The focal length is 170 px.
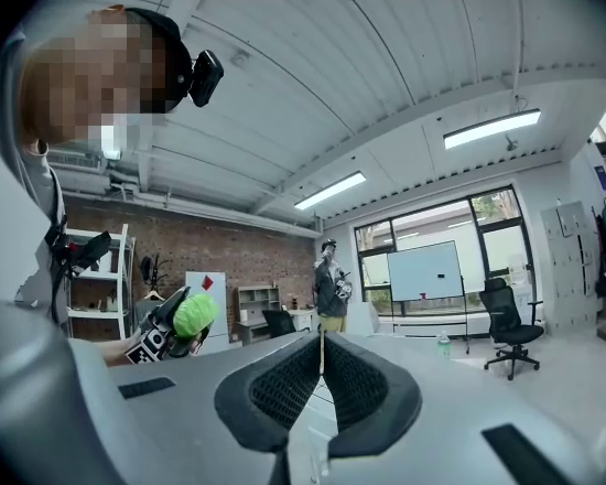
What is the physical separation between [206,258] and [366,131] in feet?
9.73

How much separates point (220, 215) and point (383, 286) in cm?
352.1

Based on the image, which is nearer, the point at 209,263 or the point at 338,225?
the point at 209,263

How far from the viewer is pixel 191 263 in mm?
2467

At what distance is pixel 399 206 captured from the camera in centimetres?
305.2

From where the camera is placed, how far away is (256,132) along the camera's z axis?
1.64 m

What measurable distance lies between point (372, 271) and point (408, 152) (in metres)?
2.60

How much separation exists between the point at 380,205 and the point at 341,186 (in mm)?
1577

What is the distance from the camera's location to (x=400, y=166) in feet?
7.17

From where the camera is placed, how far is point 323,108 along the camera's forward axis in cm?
137.6

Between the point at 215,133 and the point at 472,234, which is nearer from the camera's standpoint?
the point at 215,133

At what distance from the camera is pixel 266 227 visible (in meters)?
3.36

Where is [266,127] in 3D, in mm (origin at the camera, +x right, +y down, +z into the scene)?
(-411, -1222, 1584)

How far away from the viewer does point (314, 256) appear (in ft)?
14.81

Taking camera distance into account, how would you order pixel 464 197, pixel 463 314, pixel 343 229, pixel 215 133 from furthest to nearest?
pixel 343 229 > pixel 464 197 > pixel 463 314 > pixel 215 133

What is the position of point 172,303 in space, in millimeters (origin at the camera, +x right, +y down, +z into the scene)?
(-256, 114, 271)

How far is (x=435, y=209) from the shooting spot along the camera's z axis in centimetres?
274.5

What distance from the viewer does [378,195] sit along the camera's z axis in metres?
3.10

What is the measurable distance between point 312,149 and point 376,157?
2.926 ft

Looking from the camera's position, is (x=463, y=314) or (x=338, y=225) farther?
(x=338, y=225)

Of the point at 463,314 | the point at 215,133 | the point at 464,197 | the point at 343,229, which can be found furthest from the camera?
the point at 343,229

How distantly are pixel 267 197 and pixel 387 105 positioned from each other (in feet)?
7.41

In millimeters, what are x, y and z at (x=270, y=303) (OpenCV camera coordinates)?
(-670, 1226, 3217)
